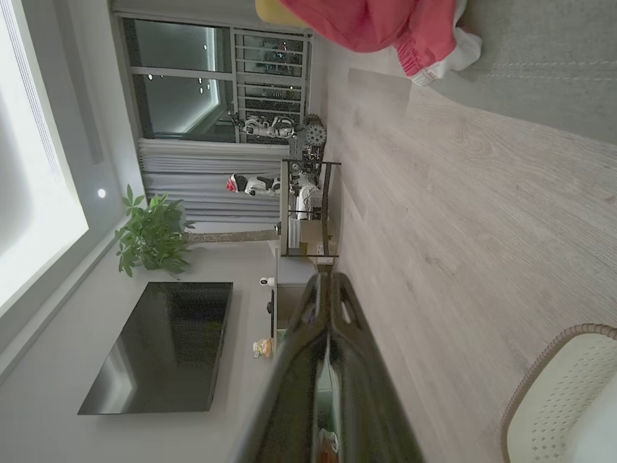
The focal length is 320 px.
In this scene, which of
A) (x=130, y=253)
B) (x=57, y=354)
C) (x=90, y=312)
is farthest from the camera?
(x=130, y=253)

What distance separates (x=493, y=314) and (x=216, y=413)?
1888 mm

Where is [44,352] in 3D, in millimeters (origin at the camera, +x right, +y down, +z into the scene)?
(-2035, 929, 2532)

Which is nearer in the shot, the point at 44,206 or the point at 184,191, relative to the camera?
the point at 44,206

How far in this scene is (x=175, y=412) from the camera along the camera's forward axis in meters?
2.020

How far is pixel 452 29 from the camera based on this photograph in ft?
0.911

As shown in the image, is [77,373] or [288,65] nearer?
[77,373]

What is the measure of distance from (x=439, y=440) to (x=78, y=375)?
246.9cm

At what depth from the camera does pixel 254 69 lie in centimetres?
368.2

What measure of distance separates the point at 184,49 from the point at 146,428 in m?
3.603

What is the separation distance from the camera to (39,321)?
2705mm

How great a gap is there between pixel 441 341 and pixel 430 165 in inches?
22.42

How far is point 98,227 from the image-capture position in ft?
11.991

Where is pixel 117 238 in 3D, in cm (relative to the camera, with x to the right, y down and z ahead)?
(-209.5, 7.6, 364.6)

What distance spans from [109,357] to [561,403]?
9.051 feet

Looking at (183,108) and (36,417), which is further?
(183,108)

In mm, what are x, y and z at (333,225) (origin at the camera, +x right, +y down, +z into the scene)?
(226, -51, 2867)

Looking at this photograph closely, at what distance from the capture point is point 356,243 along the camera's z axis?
2.051 metres

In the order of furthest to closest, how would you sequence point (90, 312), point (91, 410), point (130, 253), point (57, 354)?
point (130, 253) → point (90, 312) → point (57, 354) → point (91, 410)

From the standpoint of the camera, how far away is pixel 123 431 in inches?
77.42

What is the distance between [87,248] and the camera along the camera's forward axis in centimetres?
345.5

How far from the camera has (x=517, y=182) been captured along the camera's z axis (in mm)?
653

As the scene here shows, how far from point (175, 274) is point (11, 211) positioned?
143.2 centimetres
